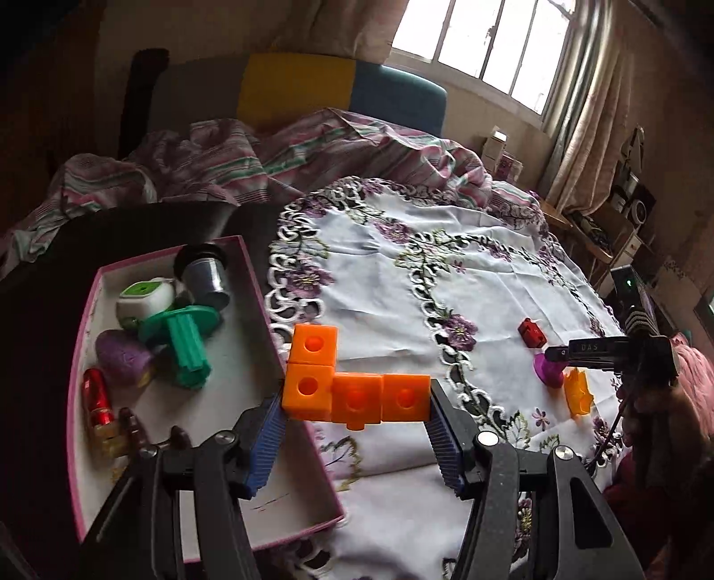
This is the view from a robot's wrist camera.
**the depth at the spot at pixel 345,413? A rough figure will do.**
4 in.

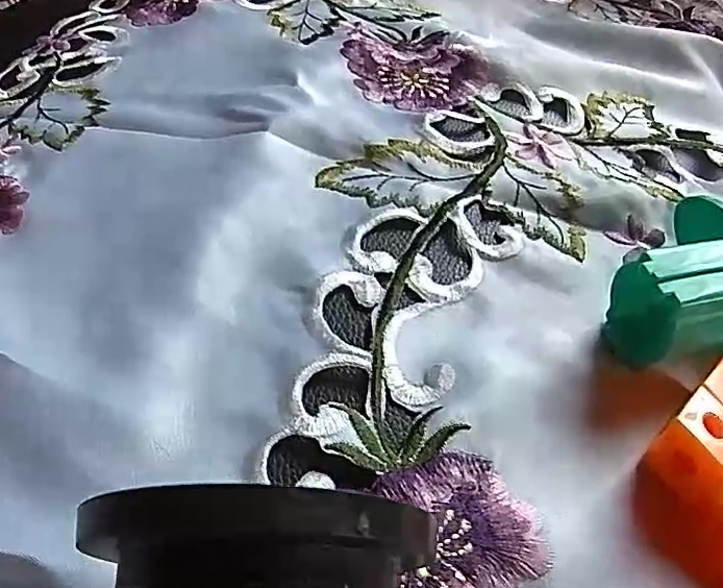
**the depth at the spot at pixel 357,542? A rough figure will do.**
3 in.

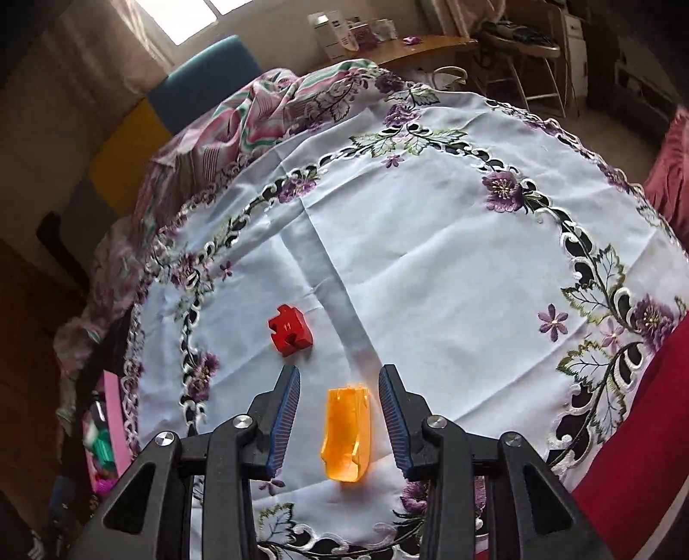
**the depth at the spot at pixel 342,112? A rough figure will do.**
15 in.

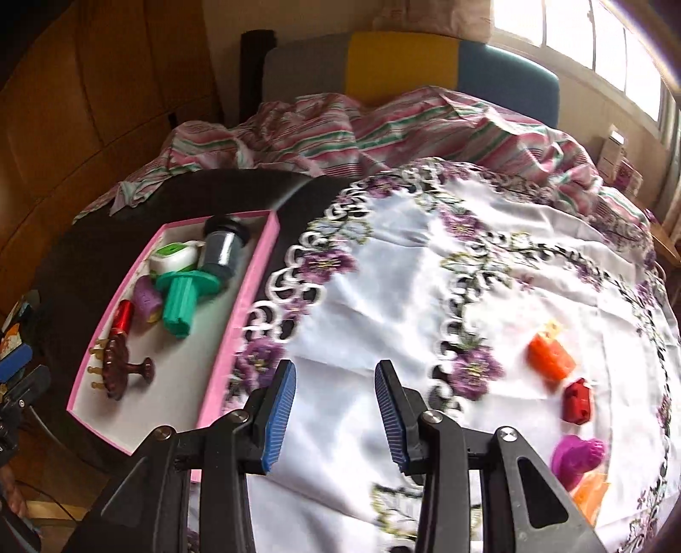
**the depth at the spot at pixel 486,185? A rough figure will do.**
15 in.

